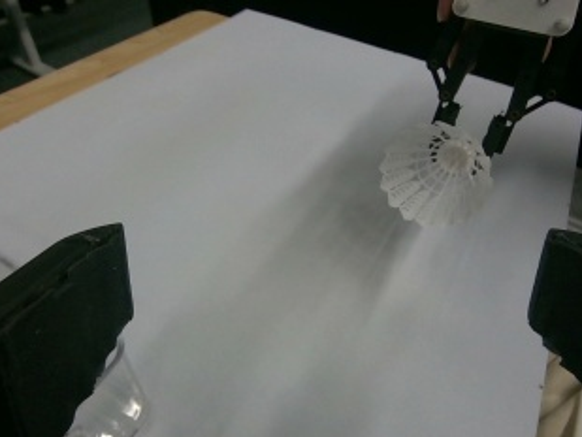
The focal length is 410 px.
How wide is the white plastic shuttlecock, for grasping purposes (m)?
0.068 m
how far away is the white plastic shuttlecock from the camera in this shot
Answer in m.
0.262 m
